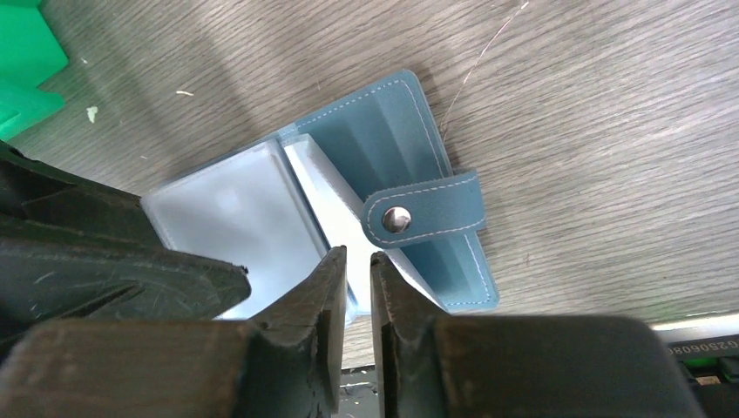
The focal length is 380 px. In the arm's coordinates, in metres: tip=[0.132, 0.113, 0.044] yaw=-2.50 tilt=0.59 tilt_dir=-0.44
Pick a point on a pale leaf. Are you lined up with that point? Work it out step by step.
Pale leaf: pixel (327, 196)
Going straight down, the gripper lands at: (366, 246)
Error right in the picture ~ -0.017 m
Error up in the picture ~ 0.021 m
Picture right, in the arm's axes = (cos(yaw), sin(yaw)) = (cos(-2.50), sin(-2.50)) = (-0.801, -0.598)
Picture up, in the arm's axes = (-sin(yaw), cos(yaw)) = (0.598, -0.801)
Move = error right * picture right + error up * picture up = -0.017 * (-0.801, -0.598) + 0.021 * (0.598, -0.801) = (0.026, -0.007) m
Goal = tip + move = (0.132, 0.113) + (0.026, -0.007) = (0.158, 0.106) m
Length of the move = sqrt(0.026**2 + (-0.007)**2) = 0.027 m
Lined up (within 0.02 m)? 0.027 >= 0.02, so no
